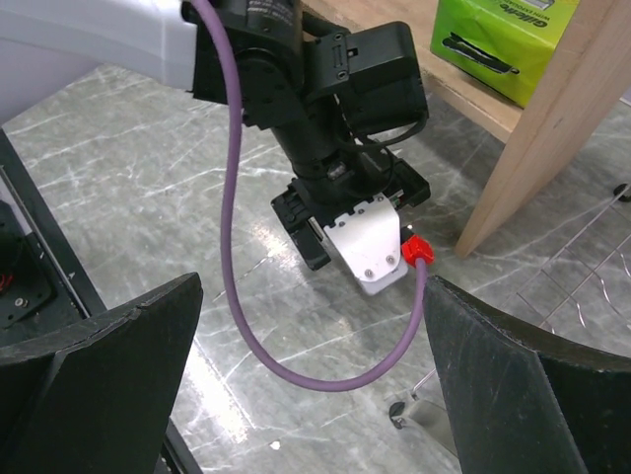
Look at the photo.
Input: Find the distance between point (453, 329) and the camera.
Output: Somewhere near 11.4 cm.
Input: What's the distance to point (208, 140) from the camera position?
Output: That's 58.1 cm.
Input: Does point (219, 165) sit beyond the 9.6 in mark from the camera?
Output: yes
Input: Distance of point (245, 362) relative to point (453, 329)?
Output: About 36.2 cm, straight-line.
